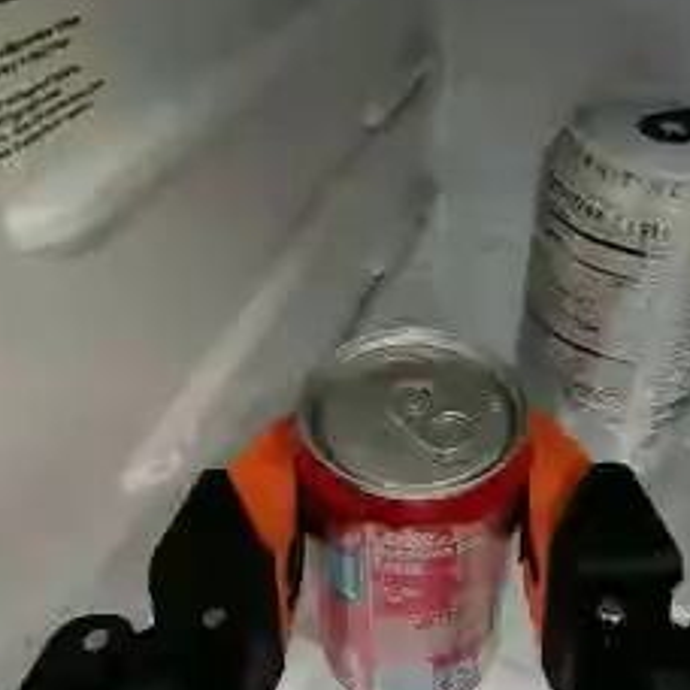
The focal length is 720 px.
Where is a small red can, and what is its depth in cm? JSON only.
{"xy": [407, 419], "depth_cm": 14.6}
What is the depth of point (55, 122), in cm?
15.1
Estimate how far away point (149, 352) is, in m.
0.20
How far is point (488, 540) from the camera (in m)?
0.15
